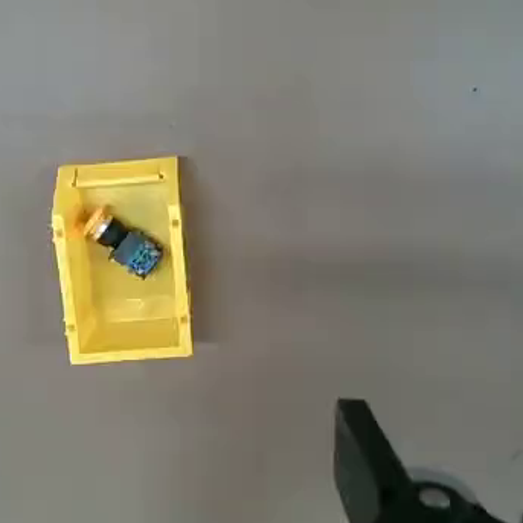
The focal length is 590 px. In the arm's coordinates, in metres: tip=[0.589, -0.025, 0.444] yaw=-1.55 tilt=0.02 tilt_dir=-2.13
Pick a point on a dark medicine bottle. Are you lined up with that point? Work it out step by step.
Dark medicine bottle: pixel (121, 241)
Going straight down, the gripper lands at: (189, 205)
Error right in the picture ≈ -0.067 m
Error up in the picture ≈ -0.032 m
Picture right, in the arm's axes = (cos(yaw), sin(yaw)) = (cos(-1.55), sin(-1.55)) = (0.021, -1.000)
Picture up, in the arm's axes = (-sin(yaw), cos(yaw)) = (1.000, 0.021)
Move = error right × picture right + error up × picture up = -0.067 × (0.021, -1.000) + (-0.032) × (1.000, 0.021) = (-0.033, 0.066) m
New position = tip + move = (0.589, -0.025) + (-0.033, 0.066) = (0.556, 0.041) m
Distance to move = √((-0.033)² + 0.066²) = 0.074 m
Lined up (within 0.02 m)? 0.074 ≥ 0.02, so no
